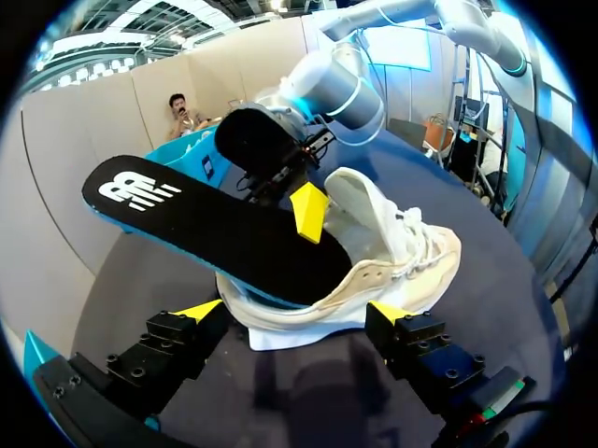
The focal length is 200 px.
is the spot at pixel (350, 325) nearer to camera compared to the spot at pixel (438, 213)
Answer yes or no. Yes
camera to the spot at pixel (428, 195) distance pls 35.4 cm
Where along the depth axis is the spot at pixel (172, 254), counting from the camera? 32.5 cm
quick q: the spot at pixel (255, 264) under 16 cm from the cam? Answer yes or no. Yes
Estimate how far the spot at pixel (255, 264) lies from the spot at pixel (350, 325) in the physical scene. 11.7 cm
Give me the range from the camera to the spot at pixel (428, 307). 16.7 cm
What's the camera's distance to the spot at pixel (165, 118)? 174.8 cm
